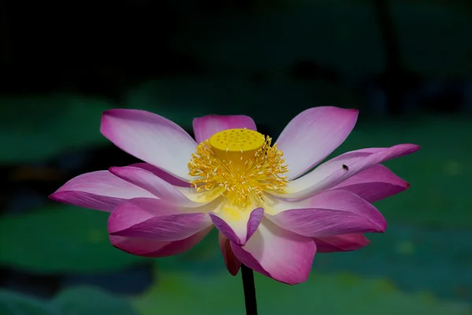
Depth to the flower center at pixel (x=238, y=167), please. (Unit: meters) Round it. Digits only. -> 0.57
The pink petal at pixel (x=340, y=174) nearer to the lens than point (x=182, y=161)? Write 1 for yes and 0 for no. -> 1
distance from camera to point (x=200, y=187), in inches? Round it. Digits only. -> 23
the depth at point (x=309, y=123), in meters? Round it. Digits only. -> 0.60
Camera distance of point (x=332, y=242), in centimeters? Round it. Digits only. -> 52
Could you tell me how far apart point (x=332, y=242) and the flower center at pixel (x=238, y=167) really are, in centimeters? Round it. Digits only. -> 8
